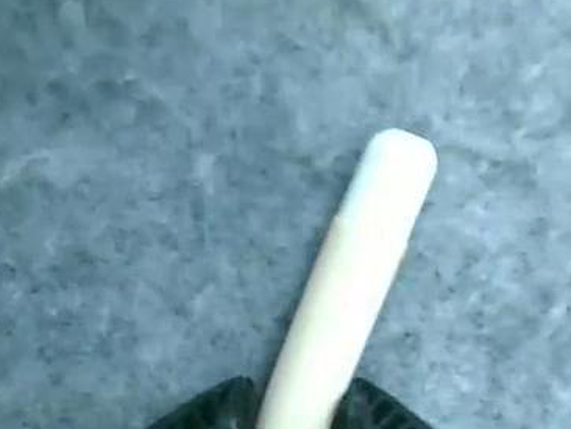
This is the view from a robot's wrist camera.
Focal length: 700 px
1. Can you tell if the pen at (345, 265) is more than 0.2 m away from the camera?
No
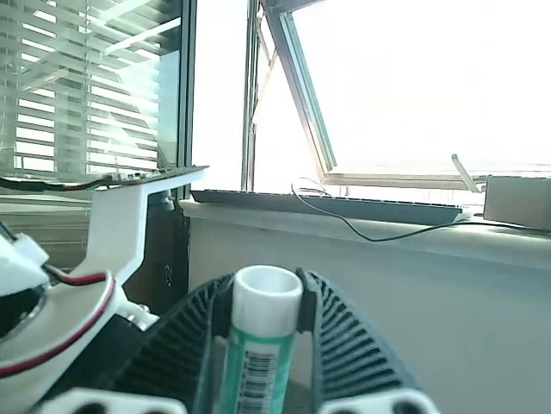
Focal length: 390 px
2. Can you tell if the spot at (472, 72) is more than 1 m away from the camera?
No
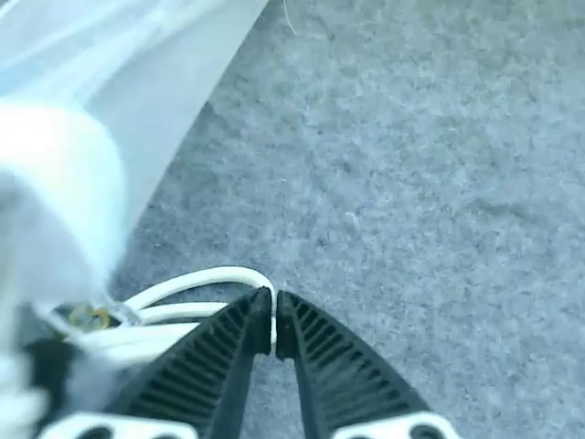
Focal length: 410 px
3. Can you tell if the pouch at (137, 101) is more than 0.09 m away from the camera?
Yes
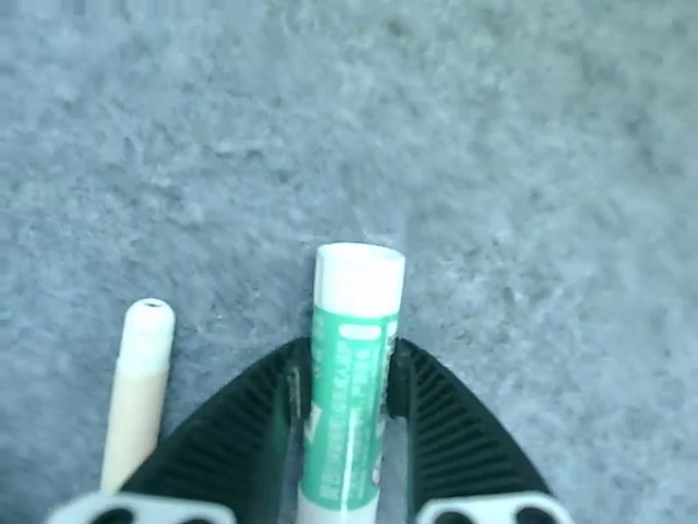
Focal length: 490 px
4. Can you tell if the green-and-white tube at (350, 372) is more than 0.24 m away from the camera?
No
